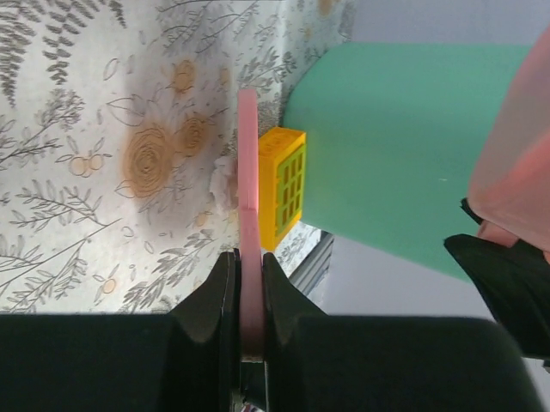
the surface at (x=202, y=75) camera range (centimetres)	24
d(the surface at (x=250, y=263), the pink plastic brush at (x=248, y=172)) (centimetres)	8
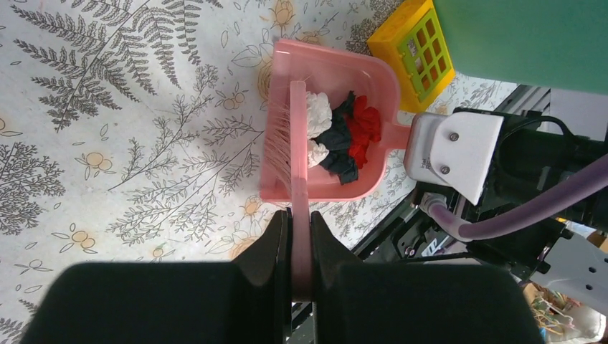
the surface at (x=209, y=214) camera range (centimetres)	28
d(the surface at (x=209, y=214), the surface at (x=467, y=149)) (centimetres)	21
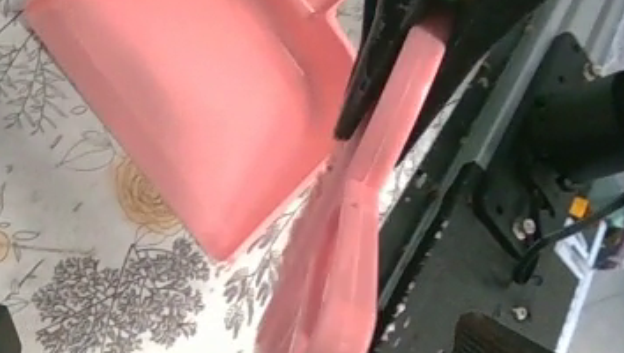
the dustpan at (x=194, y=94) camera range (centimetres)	36
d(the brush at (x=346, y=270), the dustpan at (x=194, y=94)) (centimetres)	23
